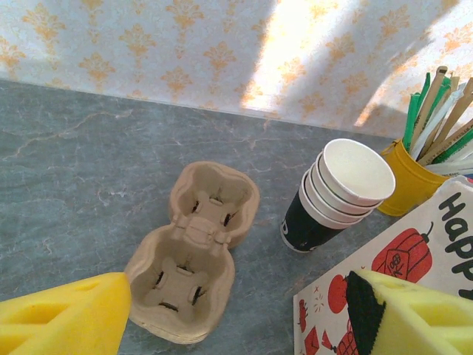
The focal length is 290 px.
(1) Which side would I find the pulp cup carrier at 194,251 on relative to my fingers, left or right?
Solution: Left.
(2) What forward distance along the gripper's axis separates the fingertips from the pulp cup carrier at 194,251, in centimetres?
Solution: Approx. 18.6cm.
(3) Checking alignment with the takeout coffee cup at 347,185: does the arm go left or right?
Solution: Right.
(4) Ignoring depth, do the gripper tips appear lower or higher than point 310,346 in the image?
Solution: Higher.
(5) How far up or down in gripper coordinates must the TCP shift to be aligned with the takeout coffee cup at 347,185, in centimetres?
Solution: Down 6.6cm.
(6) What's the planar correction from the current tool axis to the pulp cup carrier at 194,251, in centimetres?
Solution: Left 4.7cm / down 14.3cm.
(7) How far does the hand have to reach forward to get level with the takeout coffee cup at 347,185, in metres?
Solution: Approx. 0.200m.
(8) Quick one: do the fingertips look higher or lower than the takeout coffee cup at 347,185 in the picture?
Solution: Lower.
